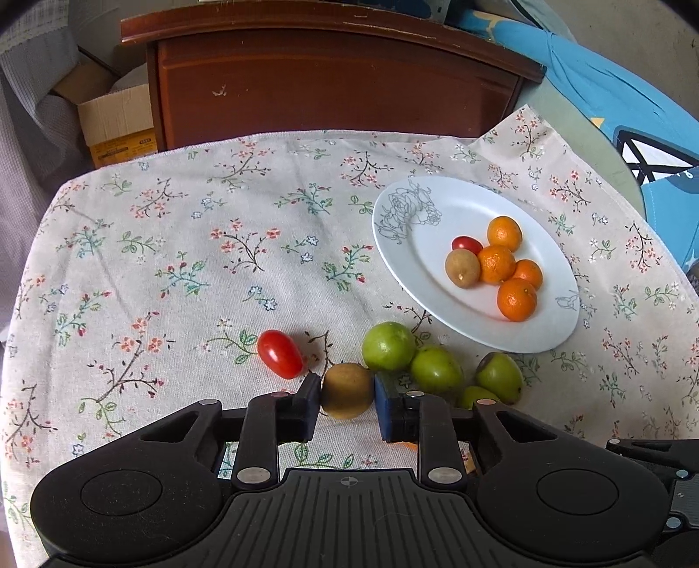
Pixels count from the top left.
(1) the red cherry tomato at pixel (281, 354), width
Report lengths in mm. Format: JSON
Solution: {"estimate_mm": 20}
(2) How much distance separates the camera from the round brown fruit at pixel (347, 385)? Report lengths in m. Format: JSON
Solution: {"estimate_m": 0.142}
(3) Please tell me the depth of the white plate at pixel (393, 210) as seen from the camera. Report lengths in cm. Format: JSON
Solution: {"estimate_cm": 26.8}
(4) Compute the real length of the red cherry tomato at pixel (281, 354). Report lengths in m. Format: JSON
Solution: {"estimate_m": 0.031}
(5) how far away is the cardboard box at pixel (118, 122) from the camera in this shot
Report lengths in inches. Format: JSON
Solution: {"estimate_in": 12.5}
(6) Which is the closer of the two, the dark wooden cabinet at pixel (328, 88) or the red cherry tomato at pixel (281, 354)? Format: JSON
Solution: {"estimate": "red cherry tomato"}
